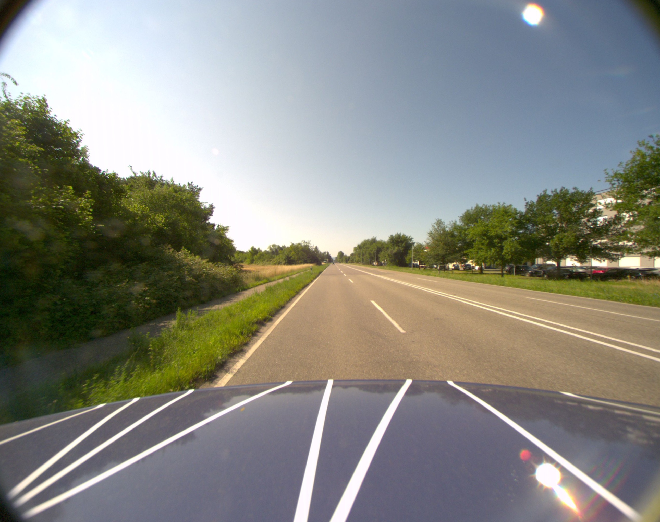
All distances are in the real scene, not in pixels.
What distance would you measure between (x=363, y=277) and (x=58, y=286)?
2050 cm

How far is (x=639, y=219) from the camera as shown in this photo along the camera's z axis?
1267 cm

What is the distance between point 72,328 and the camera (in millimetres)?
5159

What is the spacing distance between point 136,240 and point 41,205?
20.6 feet

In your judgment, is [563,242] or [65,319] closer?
[65,319]

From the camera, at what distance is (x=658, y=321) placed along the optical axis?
22.0ft

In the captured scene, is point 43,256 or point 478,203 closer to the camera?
point 43,256

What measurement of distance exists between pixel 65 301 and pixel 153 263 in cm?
552

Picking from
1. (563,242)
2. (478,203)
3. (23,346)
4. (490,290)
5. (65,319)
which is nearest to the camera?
(23,346)

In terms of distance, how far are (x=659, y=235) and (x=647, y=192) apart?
4.63m

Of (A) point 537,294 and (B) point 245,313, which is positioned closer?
(B) point 245,313

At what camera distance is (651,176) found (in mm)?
14038

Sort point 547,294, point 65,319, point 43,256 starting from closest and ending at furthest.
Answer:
1. point 43,256
2. point 65,319
3. point 547,294

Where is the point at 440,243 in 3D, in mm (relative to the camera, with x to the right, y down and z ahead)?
(19195, -3075, 40266)

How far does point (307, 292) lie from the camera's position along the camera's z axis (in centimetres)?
1253

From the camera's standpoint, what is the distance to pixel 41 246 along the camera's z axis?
513cm

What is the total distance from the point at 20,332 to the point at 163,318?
3.00 m

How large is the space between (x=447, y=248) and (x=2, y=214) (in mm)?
45468

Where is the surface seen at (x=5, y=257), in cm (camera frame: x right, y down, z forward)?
(-610, -5, 441)

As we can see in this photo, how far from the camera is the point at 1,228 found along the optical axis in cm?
442

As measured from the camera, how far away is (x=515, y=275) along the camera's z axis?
114 feet

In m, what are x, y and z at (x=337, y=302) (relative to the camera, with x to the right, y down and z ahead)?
(0.33, 1.69, 9.51)

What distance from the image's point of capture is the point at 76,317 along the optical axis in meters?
5.32
